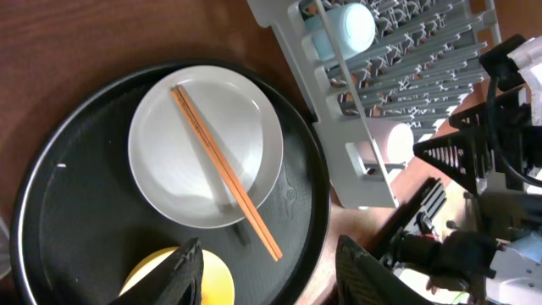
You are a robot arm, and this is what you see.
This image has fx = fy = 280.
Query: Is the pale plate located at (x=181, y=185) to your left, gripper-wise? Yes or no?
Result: Yes
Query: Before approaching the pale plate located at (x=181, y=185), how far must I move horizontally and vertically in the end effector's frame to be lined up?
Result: Left by 4.1 inches / down by 4.0 inches
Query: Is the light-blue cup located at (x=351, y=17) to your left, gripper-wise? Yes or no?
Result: No
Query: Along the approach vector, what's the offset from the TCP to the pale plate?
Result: 7.8 inches
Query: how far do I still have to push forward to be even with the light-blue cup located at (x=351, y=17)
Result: 11.4 inches
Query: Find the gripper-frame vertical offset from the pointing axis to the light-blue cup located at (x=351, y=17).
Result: Up by 2.9 inches
